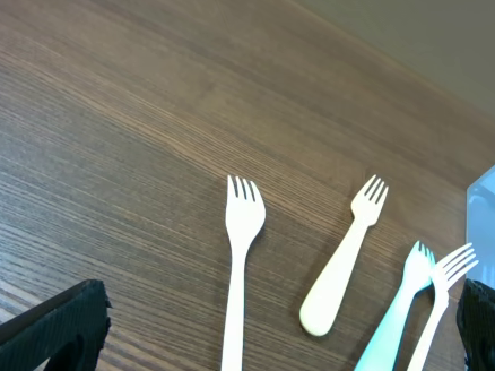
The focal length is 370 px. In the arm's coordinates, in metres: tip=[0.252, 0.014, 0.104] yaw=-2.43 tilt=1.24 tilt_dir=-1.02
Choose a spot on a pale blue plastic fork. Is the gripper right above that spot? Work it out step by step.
Pale blue plastic fork: pixel (385, 347)
Spot straight below the gripper: below the image
Offset right in the image ≈ 0.128 m
Offset up in the image ≈ 0.035 m
Image right, in the arm's axes = (cos(yaw), sin(yaw)) = (cos(-2.43), sin(-2.43)) = (-0.757, -0.653)
Image up, in the arm's axes = (-sin(yaw), cos(yaw)) = (0.653, -0.757)
Move = offset right × image right + offset up × image up = 0.128 × (-0.757, -0.653) + 0.035 × (0.653, -0.757) = (-0.074, -0.110) m
Target = tip + move = (0.252, 0.014) + (-0.074, -0.110) = (0.178, -0.096) m
Distance to move = √((-0.074)² + (-0.110)²) = 0.133 m
Lined up (within 0.02 m)? 0.133 ≥ 0.02, so no
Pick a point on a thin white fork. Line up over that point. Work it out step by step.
Thin white fork: pixel (456, 264)
Spot straight below the gripper: below the image
Offset right in the image ≈ 0.208 m
Offset up in the image ≈ 0.108 m
Image right, in the arm's axes = (cos(yaw), sin(yaw)) = (cos(-2.43), sin(-2.43)) = (-0.757, -0.653)
Image up, in the arm's axes = (-sin(yaw), cos(yaw)) = (0.653, -0.757)
Move = offset right × image right + offset up × image up = 0.208 × (-0.757, -0.653) + 0.108 × (0.653, -0.757) = (-0.087, -0.218) m
Target = tip + move = (0.252, 0.014) + (-0.087, -0.218) = (0.165, -0.204) m
Distance to move = √((-0.087)² + (-0.218)²) = 0.235 m
Lined up before moving (within 0.02 m)? 0.235 ≥ 0.02, so no
